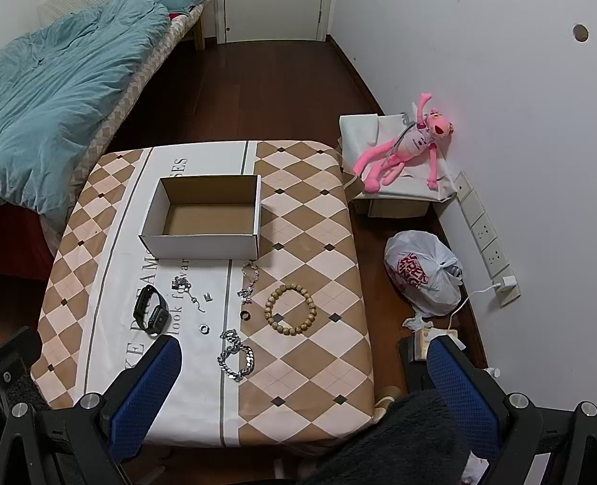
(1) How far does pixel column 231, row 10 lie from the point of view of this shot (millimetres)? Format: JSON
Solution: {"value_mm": 1799}
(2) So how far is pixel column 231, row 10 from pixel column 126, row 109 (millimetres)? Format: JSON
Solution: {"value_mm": 1780}
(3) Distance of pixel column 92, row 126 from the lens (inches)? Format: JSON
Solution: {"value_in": 23}
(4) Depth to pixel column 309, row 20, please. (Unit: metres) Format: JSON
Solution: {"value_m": 1.97}
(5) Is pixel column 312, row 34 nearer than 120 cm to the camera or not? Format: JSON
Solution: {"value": false}
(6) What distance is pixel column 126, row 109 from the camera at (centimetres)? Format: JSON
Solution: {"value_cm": 77}
